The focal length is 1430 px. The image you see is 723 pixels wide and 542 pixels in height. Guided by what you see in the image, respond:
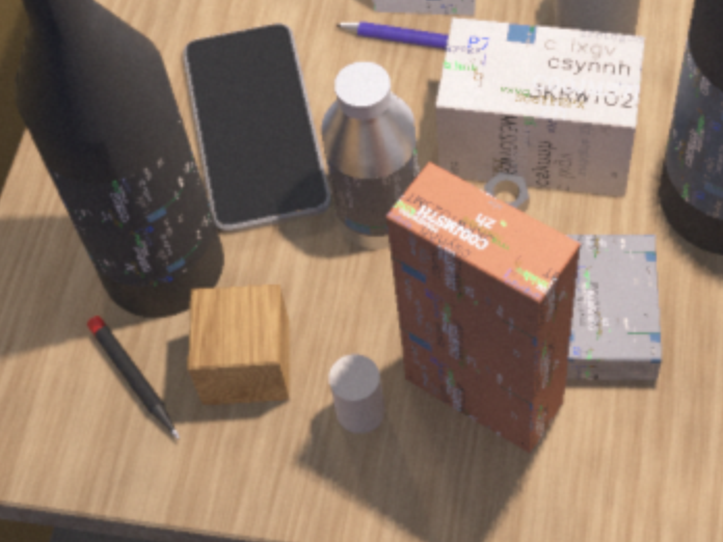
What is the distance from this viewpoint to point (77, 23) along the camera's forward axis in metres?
0.670

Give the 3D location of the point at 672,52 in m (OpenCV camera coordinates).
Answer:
(0.208, -0.146, 0.939)

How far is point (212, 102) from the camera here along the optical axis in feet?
3.074

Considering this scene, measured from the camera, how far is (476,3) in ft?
3.190

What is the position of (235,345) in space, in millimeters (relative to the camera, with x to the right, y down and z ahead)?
(-69, 41, 800)

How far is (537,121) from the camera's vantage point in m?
0.833

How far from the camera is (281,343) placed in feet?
2.655

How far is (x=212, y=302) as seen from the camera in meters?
0.815

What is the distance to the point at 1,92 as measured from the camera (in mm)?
1434

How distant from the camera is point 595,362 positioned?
2.648 ft

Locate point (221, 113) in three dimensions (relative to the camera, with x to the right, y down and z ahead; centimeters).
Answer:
(-9.1, -10.3, 93.2)

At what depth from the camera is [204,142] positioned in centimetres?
92.2
